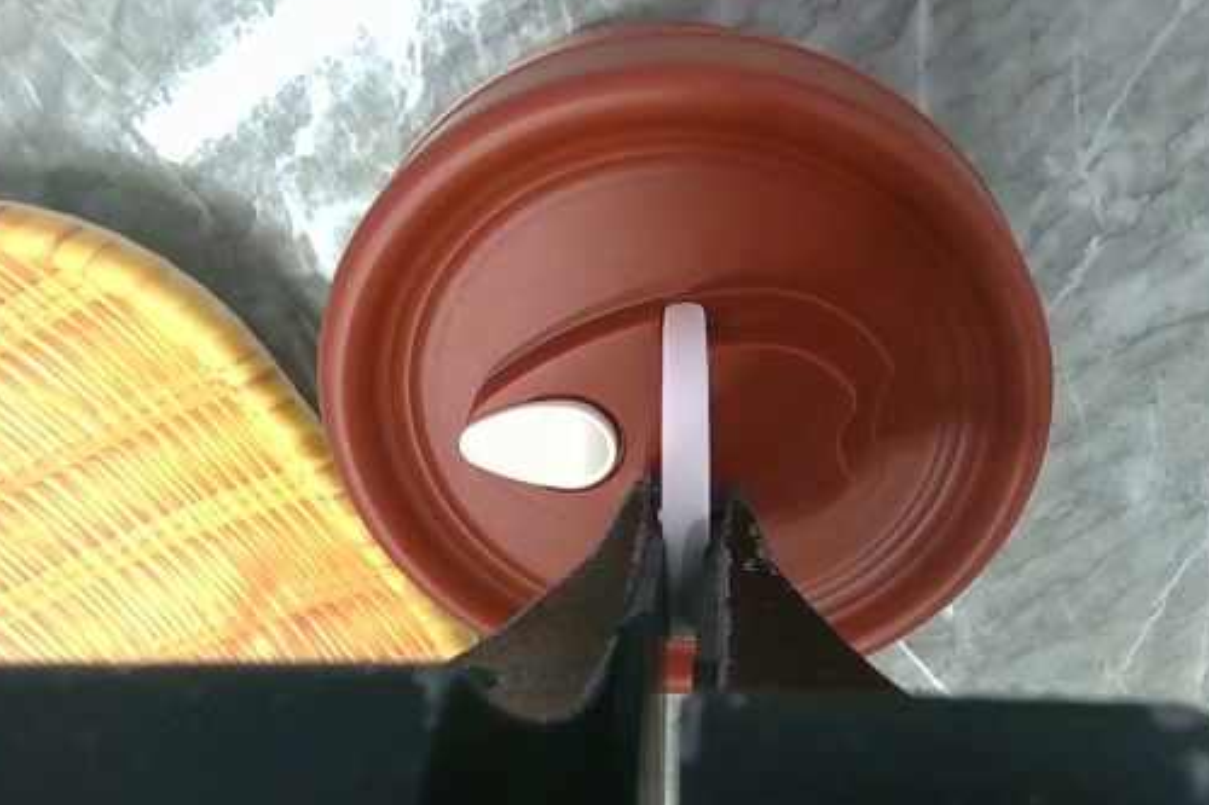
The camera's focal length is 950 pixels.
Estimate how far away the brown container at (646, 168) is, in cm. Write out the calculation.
Real span ≈ 10.6 cm
Opposite edges: (327, 315), (1049, 351)
Span in the image = sqrt((1049 - 327)^2 + (351 - 315)^2) = 723 px
Depth = focal length * real span / span in the image = 950 * 10.6 / 723 = 13.9 cm
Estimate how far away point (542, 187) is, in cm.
12.9
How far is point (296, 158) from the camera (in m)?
0.21
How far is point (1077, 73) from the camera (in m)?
0.20
